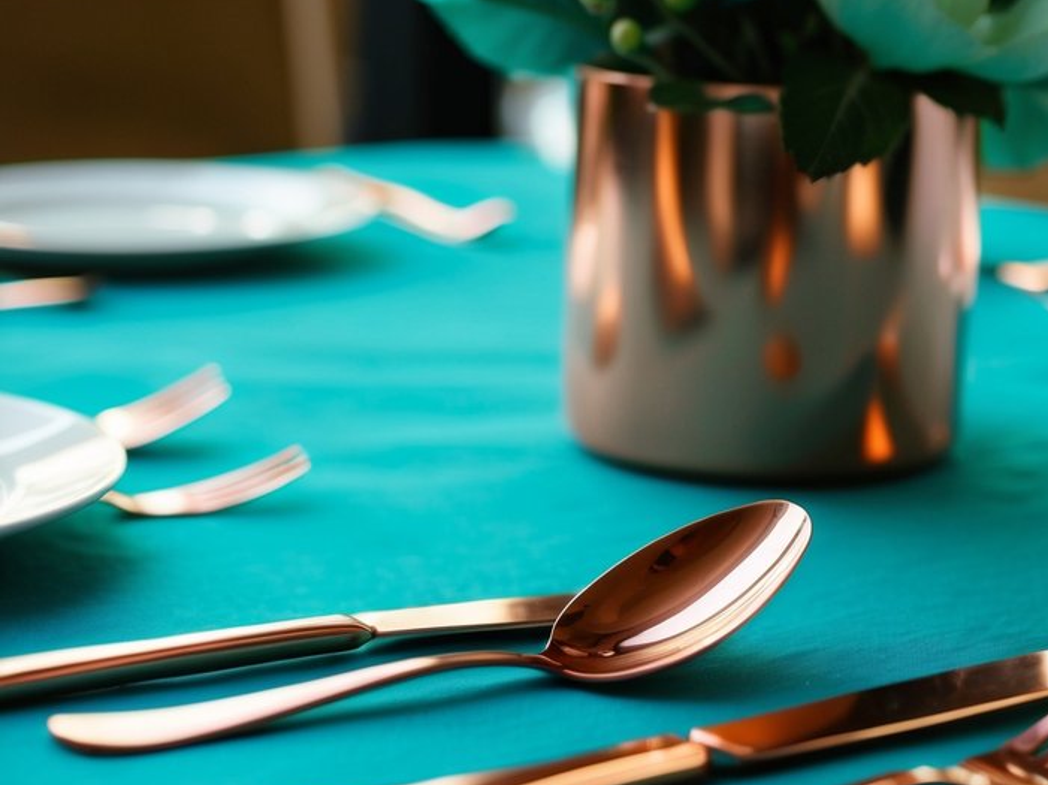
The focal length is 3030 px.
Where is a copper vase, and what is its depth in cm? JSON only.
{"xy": [761, 295], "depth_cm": 94.0}
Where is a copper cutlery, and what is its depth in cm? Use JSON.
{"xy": [642, 763], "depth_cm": 68.0}
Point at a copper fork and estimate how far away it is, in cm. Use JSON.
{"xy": [991, 778], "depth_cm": 68.3}
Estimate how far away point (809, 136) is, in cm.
89.0
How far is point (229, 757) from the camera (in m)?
0.69
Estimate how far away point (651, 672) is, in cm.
74.1
